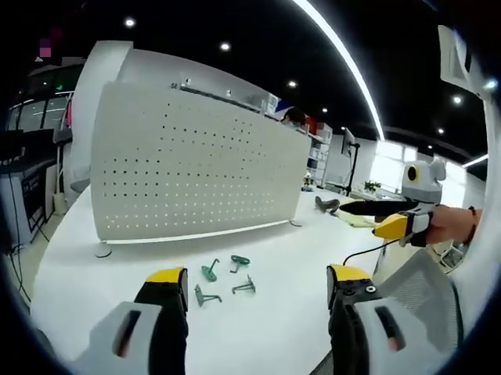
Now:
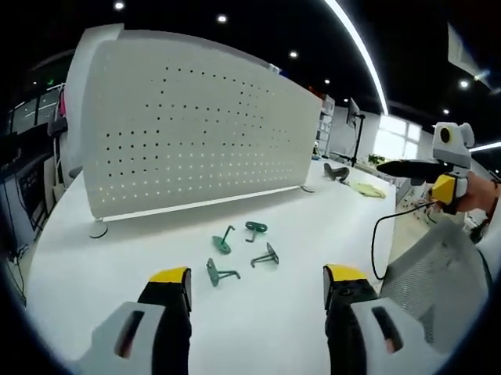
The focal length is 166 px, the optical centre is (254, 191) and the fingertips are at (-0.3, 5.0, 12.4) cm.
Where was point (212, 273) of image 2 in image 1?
[198, 296]
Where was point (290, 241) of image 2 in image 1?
[271, 272]
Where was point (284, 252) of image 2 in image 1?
[263, 283]
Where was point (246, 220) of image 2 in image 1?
[232, 254]
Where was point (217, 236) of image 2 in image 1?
[205, 266]
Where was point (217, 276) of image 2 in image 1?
[202, 299]
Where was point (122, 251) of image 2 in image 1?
[124, 270]
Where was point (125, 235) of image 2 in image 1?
[127, 258]
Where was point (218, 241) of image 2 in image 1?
[205, 270]
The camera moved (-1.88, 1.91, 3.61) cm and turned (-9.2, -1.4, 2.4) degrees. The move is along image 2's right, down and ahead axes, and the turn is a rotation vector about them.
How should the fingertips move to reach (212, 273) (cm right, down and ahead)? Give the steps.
In image 1: (198, 296)
Lens distortion: too large to triangulate
Estimated depth ≈ 20.1 cm
Right of the camera ≈ -5.8 cm
Down from the camera ≈ 11.3 cm
Offset = (right, down, depth) − fingertips = (-5.8, 11.3, 20.1) − (-0.3, 5.0, 12.4) = (-5.5, 6.3, 7.7) cm
Would closing now pinch that exact spot? no
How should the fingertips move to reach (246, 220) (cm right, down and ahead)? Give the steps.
In image 1: (232, 254)
Lens distortion: small
Corrected for the turn = (232, 254) rotated by (9.2, 1.4, -2.4) degrees = (239, 226)
Disparity in x = 239 − 246 = -7 px, too small to triangulate
Estimated depth ≈ 37.2 cm
Right of the camera ≈ -1.8 cm
Down from the camera ≈ 6.7 cm
Offset = (right, down, depth) − fingertips = (-1.8, 6.7, 37.2) − (-0.3, 5.0, 12.4) = (-1.5, 1.7, 24.8) cm
Would closing now pinch that exact spot? no
